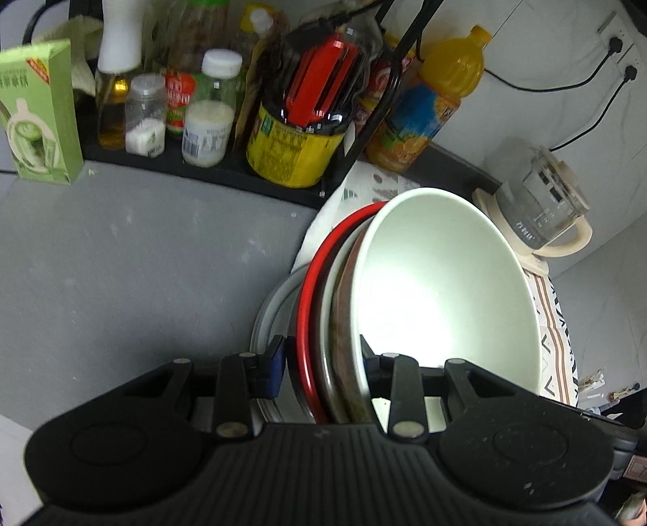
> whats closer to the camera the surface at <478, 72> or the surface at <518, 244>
The surface at <478, 72> sits closer.
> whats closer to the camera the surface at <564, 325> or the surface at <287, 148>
The surface at <287, 148> sits closer.
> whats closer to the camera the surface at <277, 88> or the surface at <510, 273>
The surface at <510, 273> sits closer.
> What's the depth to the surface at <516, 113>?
Depth: 42.2 cm.
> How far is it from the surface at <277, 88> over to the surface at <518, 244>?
It's about 48.0 cm.
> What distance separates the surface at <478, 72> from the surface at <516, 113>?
19.4 cm
